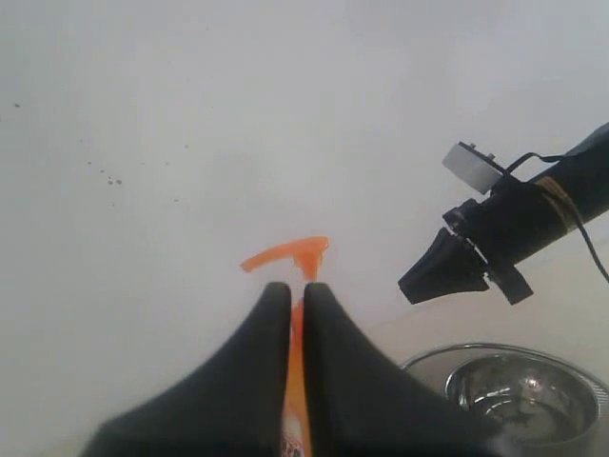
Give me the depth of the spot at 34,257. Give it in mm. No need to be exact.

546 millimeters

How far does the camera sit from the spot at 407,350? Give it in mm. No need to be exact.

686 millimeters

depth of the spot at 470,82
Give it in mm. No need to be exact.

713 millimeters

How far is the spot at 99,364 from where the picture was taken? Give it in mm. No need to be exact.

589 millimeters

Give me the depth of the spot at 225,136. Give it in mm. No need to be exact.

623 millimeters

